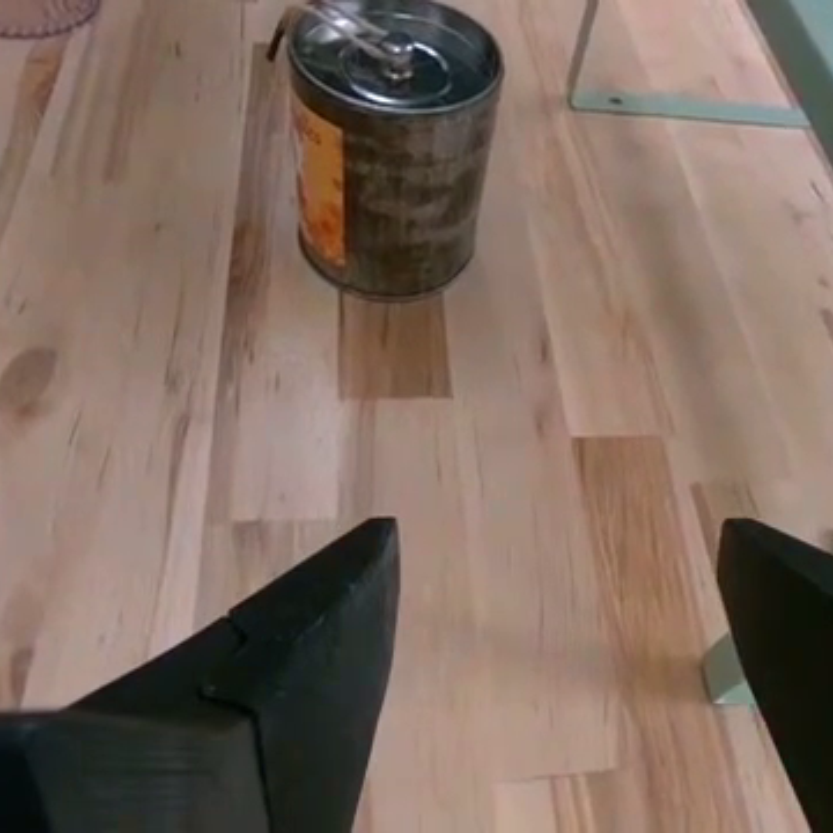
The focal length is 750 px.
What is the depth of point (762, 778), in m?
0.232
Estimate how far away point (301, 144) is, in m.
0.266
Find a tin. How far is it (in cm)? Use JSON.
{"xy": [392, 59], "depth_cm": 25.8}
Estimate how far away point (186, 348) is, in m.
0.283
